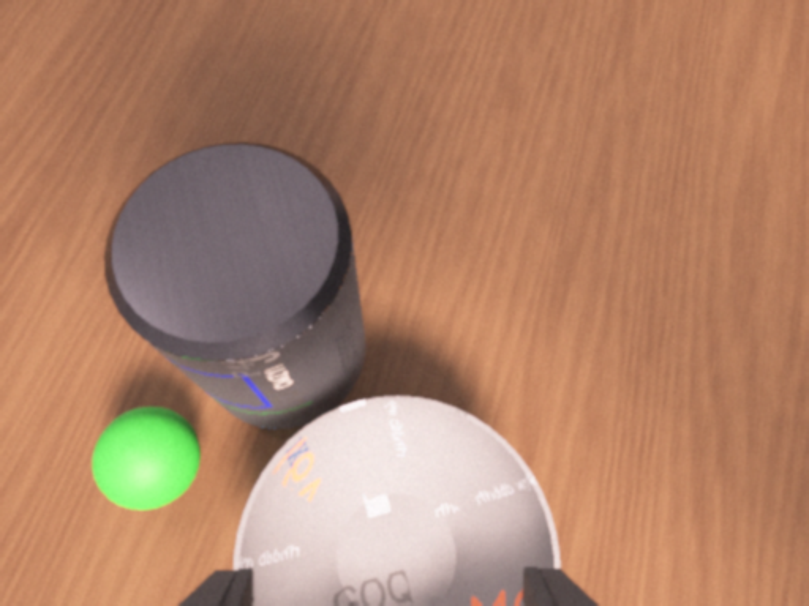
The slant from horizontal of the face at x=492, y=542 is 52°.
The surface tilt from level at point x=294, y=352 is 90°.
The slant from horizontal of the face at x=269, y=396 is 90°.
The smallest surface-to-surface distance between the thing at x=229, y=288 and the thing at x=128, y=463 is 0.013 meters.
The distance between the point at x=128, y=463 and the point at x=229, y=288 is 0.095 meters.
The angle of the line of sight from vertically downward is 22°.
